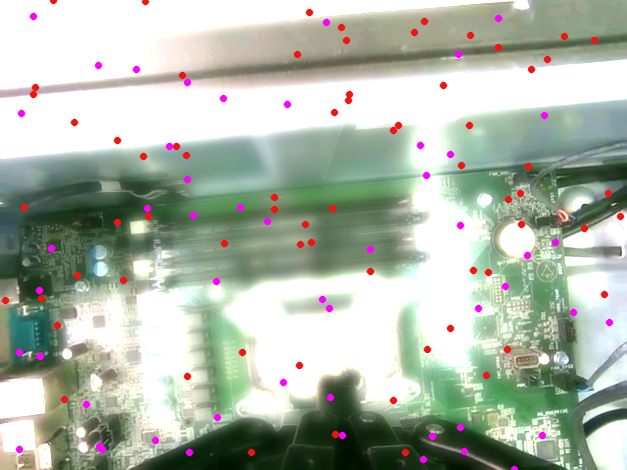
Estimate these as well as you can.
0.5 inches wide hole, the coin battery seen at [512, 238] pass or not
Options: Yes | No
No
